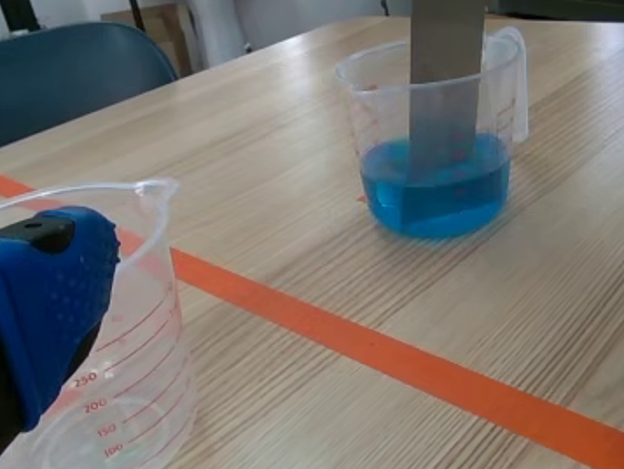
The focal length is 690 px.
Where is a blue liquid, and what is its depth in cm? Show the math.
Position in the image: (451, 202)
Endpoints: (365, 193), (508, 181)
Size in the image = √((508 − 365)² + (193 − 181)²) = 144 px
True size ≈ 7.4 cm
Depth = focal length × true size ÷ size in the image = 690 × 7.4 ÷ 144 = 35.5 cm
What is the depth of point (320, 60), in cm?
73.6
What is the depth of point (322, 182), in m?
0.447
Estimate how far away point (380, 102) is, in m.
0.320
